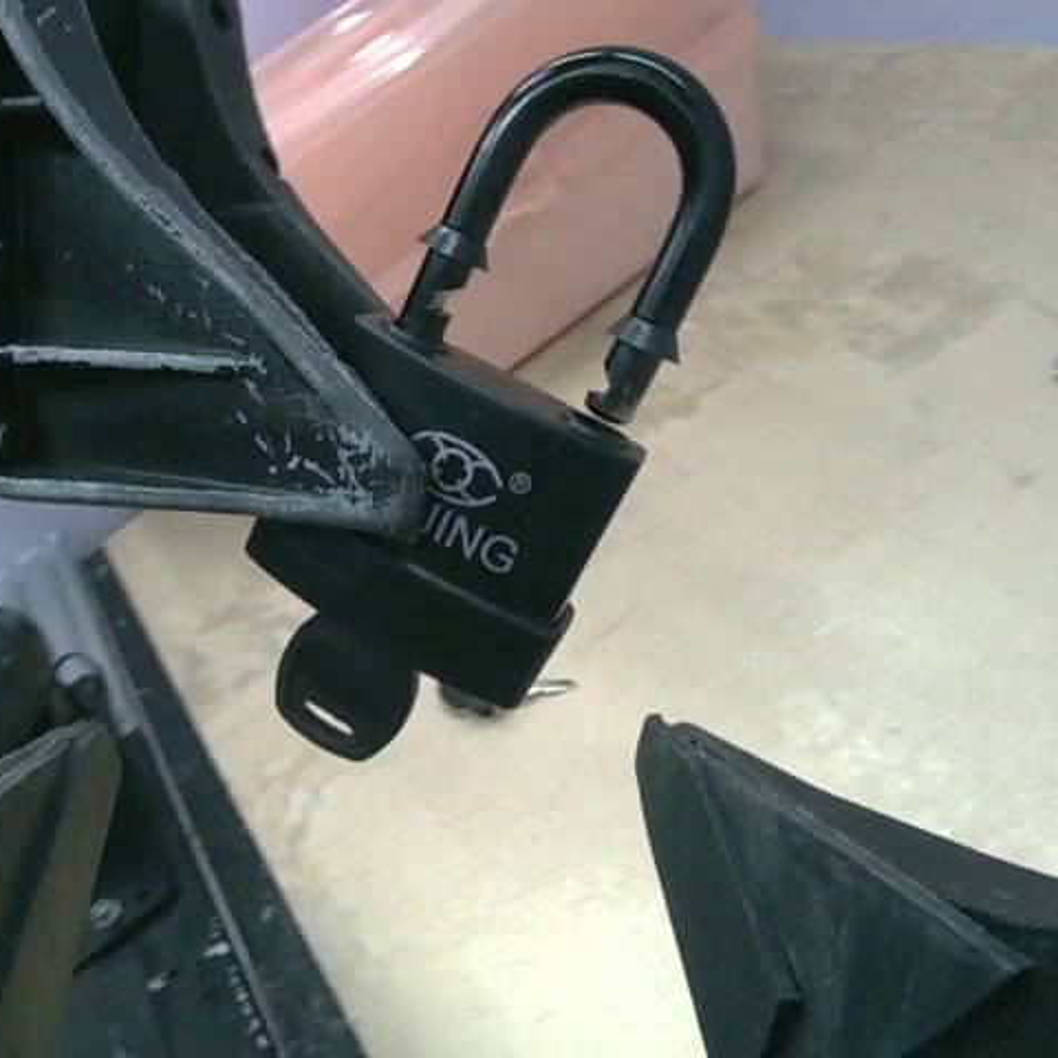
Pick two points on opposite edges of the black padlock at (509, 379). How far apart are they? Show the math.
True size ≈ 12.9 cm
Edges: (325, 748), (669, 60)
Size in pixels = √((669 − 325)² + (748 − 60)²) = 769 px
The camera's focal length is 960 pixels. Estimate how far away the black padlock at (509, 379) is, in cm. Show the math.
Depth = focal length × true size ÷ size in pixels = 960 × 12.9 ÷ 769 = 16.1 cm
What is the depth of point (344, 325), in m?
0.162
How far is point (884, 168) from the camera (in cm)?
60.8
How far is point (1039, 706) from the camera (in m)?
0.348
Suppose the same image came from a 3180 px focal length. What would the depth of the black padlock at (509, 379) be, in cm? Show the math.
Depth = focal length × true size ÷ size in pixels = 3180 × 12.9 ÷ 769 = 53.3 cm
